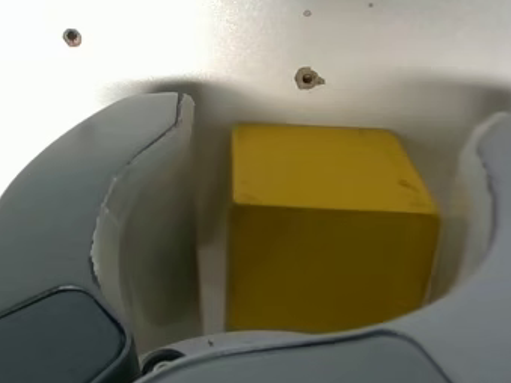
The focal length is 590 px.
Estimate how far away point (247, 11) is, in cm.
13.6
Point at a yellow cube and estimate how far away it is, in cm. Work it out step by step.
Location: (327, 226)
Endpoints: (228, 226), (438, 231)
Size in pixels = sqrt((438 - 228)**2 + (231 - 226)**2) = 210 px
Real size ~ 3.9 cm
Distance = focal length * real size / size in pixels = 590 * 3.9 / 210 = 11.0 cm
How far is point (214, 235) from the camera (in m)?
0.16
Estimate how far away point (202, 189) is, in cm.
15.6
